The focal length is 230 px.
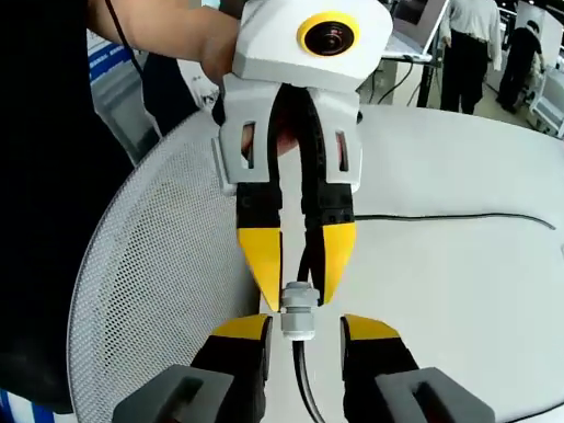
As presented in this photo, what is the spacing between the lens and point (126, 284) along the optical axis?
0.583 ft

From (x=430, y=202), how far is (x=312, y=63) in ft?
1.030

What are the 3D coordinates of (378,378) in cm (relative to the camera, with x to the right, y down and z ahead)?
(2.8, 5.1, 5.2)

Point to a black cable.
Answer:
(307,392)

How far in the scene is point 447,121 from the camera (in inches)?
17.51

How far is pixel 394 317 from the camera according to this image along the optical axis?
224 millimetres

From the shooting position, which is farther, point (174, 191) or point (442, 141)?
point (442, 141)

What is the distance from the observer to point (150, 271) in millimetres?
203

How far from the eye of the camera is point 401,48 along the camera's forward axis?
393mm

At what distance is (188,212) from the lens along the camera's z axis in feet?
0.835

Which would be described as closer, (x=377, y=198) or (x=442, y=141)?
(x=377, y=198)

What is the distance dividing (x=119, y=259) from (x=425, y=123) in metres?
0.612

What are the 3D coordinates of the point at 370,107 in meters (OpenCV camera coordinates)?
(0.213, -0.252, 0.495)

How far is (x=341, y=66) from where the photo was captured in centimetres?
9.8

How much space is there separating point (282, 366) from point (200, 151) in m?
0.270

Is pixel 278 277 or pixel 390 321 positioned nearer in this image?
pixel 278 277

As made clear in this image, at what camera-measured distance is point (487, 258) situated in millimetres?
235

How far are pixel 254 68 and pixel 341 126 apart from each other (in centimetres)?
6.1
